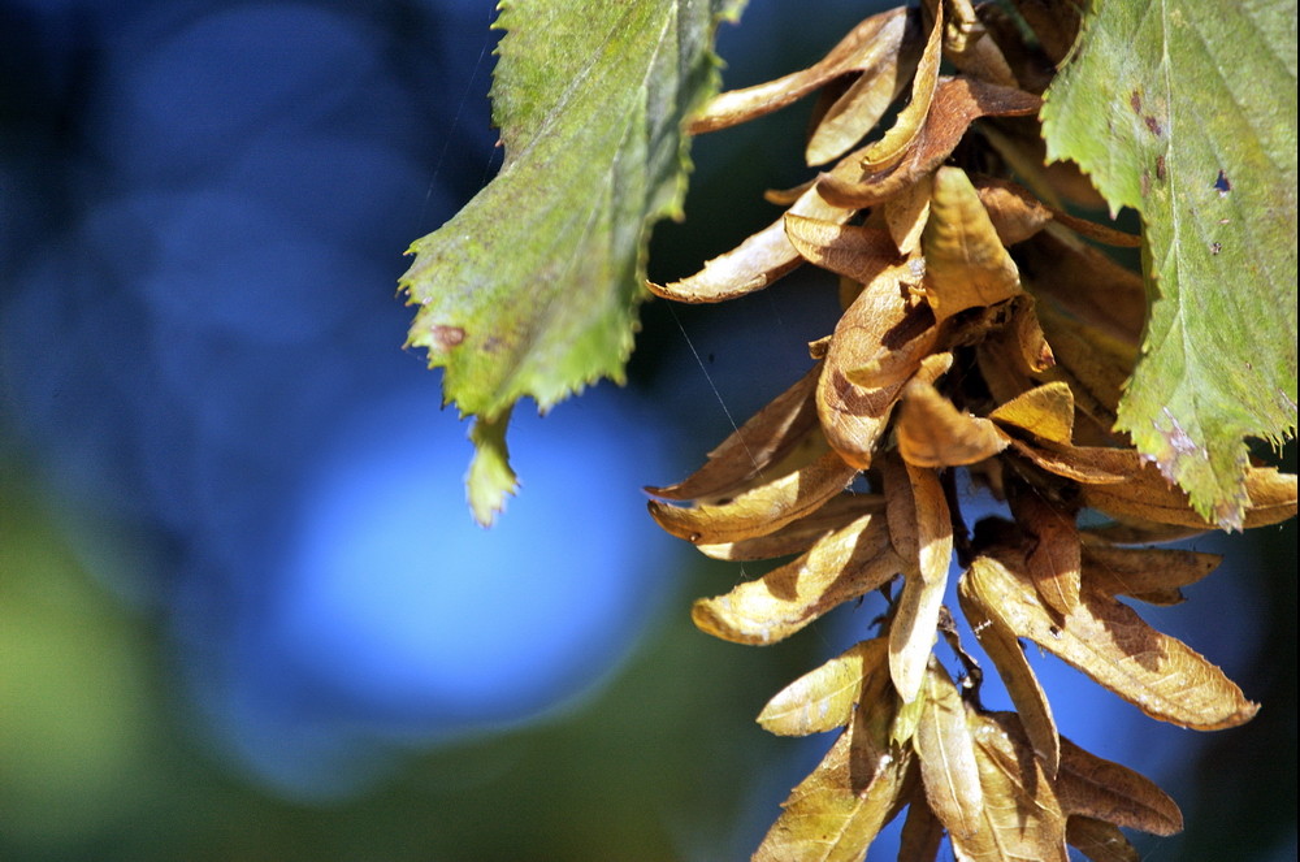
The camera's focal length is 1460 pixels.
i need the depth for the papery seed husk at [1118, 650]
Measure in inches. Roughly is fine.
The camera is 6 inches from the papery seed husk at [1118, 650].
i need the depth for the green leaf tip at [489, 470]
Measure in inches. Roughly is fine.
The camera is 5 inches from the green leaf tip at [489, 470].
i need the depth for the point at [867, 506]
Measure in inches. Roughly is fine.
The camera is 6 inches from the point at [867, 506].
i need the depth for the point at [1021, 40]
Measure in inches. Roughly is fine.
The camera is 7 inches from the point at [1021, 40].
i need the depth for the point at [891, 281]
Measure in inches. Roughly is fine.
The camera is 6 inches from the point at [891, 281].
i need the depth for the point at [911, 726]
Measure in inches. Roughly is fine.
The camera is 6 inches from the point at [911, 726].
